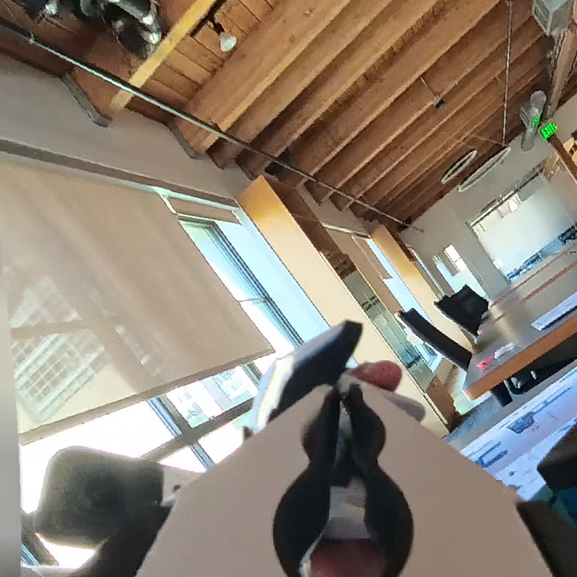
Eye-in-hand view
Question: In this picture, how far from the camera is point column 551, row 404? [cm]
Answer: 58.0

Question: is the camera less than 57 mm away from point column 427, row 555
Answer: No.

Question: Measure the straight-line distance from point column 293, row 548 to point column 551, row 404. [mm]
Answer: 563

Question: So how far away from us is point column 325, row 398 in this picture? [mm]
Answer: 122

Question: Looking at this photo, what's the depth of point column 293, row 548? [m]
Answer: 0.095

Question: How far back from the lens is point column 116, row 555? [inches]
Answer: 3.2

